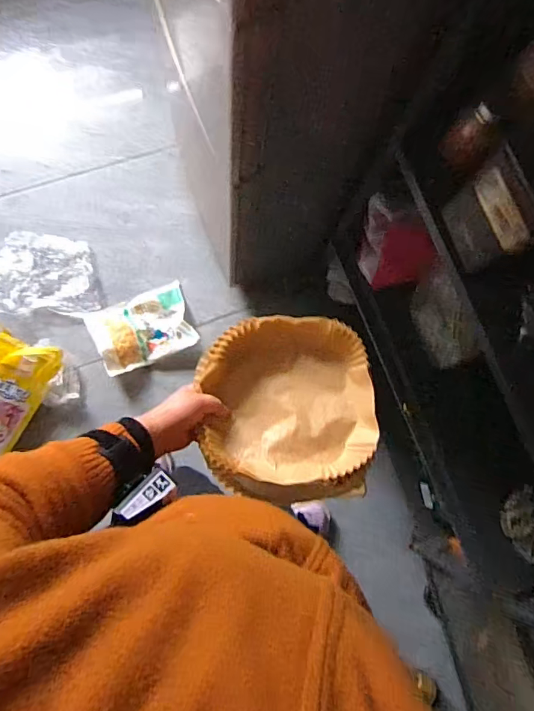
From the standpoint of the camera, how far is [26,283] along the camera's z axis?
1.386 meters

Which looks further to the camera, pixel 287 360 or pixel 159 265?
pixel 159 265

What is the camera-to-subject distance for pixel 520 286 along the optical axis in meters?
0.646

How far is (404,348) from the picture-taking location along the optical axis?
103.6cm

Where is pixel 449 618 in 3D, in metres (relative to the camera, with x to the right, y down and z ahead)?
(0.520, 0.750, 1.306)

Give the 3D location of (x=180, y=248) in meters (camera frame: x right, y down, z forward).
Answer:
(-0.274, -0.339, 1.455)

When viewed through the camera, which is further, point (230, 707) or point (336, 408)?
point (336, 408)

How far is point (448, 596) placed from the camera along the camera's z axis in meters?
1.288

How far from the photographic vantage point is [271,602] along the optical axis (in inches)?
10.93

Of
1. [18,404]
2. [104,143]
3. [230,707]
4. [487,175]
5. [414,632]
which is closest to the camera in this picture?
[230,707]

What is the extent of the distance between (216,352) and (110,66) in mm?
1720

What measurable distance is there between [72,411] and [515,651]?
1.322 meters

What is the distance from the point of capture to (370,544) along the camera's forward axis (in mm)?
1460

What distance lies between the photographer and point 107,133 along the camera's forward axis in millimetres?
1561

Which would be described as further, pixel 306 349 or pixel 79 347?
pixel 79 347

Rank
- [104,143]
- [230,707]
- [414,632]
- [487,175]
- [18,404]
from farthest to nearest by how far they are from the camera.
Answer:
[104,143], [414,632], [18,404], [487,175], [230,707]

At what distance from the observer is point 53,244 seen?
140.3cm

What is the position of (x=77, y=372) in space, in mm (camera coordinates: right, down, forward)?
(-560, 51, 1357)

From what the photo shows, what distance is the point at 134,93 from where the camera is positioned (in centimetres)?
175.1

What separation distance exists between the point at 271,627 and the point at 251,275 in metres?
1.185

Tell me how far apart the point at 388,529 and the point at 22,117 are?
1868mm

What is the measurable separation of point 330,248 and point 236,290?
0.324m

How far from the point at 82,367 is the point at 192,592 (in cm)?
122.2
